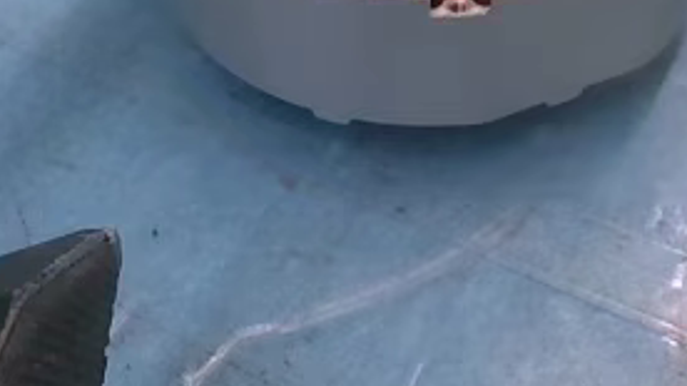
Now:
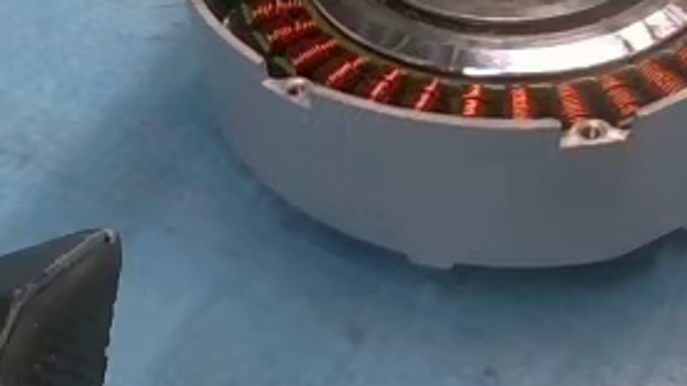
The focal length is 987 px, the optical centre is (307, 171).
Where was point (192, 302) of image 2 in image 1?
[150, 156]
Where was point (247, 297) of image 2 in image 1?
[197, 152]
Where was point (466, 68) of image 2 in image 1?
out of view
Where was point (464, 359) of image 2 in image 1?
[378, 200]
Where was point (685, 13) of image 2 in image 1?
out of view
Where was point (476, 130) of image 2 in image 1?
out of view
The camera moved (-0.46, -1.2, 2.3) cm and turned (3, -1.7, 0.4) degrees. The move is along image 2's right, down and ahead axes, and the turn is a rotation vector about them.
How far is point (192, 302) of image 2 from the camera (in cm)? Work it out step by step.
Match in image 1: (150, 156)
Lens distortion: small
Without the rotation = (150, 156) rotated by (-3, 1.7, -0.4) degrees = (180, 209)
Shift in y = 209 − 302 = -93 px
Pixels from centre = 209 − 171 = 38 px
Depth = (focal length × move down − pixels from centre × move ahead) / shift = (987 × (-1.2) − 38 × 2.3) / (-93) = (-1184.4 − 87.4) / (-93) = -1271.8 / (-93) = 13.7 cm
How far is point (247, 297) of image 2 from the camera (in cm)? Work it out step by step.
Match in image 1: (197, 152)
Lens distortion: small
Without the rotation = (197, 152) rotated by (-3, 1.7, -0.4) degrees = (227, 204)
Shift in y = 204 − 297 = -93 px
Pixels from centre = 204 − 171 = 33 px
Depth = (focal length × move down − pixels from centre × move ahead) / shift = (987 × (-1.2) − 33 × 2.3) / (-93) = (-1184.4 − 75.9) / (-93) = -1260.3 / (-93) = 13.6 cm
